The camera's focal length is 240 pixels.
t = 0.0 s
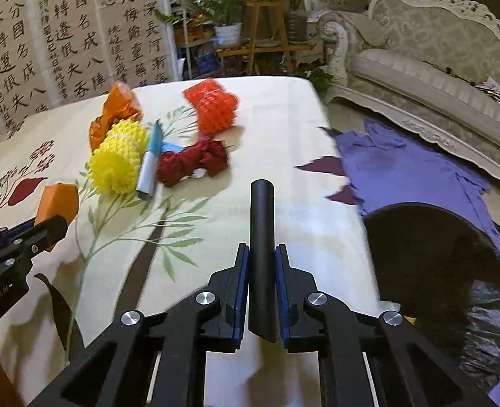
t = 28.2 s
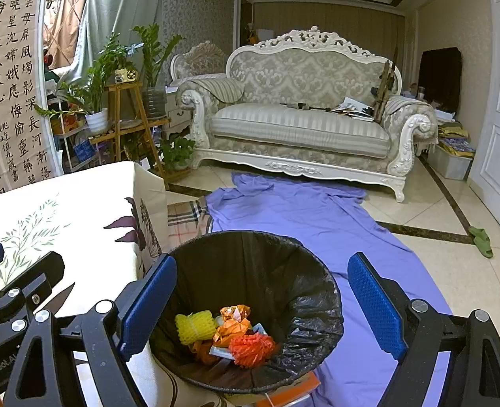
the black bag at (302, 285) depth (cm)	36.0
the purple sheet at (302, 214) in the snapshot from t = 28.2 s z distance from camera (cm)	138.1
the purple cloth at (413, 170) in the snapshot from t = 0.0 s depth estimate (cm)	109.4
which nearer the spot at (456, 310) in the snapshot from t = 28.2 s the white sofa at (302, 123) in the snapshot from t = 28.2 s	spot at (456, 310) in the snapshot from t = 28.2 s
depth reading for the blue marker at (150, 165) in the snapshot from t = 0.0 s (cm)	20.3
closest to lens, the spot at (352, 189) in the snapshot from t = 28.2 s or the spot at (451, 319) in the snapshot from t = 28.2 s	spot at (451, 319) in the snapshot from t = 28.2 s
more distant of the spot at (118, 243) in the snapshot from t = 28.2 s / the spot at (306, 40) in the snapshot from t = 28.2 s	spot at (306, 40) in the snapshot from t = 28.2 s
